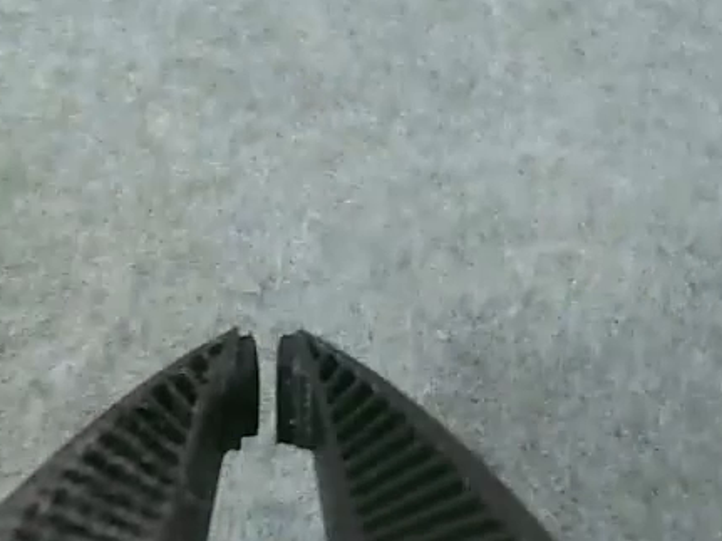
Point column 330, row 334 has a depth from the camera of 22.1 centimeters.
The camera is separated from point column 178, row 178 by 23.7 centimeters.
Relative to the camera, point column 163, row 141 sits at a depth of 24.2 centimeters.
In this image, the depth of point column 625, row 220 is roughly 24.8 centimeters.
Point column 181, row 183 has a depth from the camera of 23.6 centimeters.
